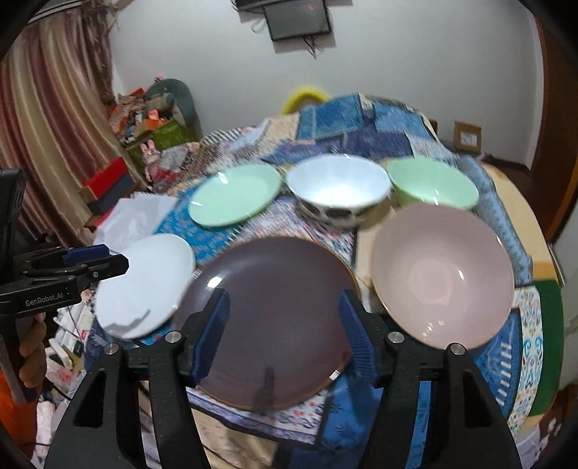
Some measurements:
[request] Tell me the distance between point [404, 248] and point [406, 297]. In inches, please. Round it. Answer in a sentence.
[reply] Measured point to point, point [404, 248] and point [406, 297] are 2 inches apart.
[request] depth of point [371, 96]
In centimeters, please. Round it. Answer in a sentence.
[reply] Point [371, 96] is at a depth of 66 centimeters.
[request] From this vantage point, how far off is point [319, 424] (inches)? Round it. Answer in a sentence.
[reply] Point [319, 424] lies at roughly 5 inches from the camera.
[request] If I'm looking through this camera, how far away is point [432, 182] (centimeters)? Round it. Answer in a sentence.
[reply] Point [432, 182] sits 30 centimeters from the camera.
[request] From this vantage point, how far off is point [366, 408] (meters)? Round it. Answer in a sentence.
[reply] Seen from the camera, point [366, 408] lies at a depth of 0.13 meters.
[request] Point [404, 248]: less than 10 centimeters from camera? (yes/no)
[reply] no
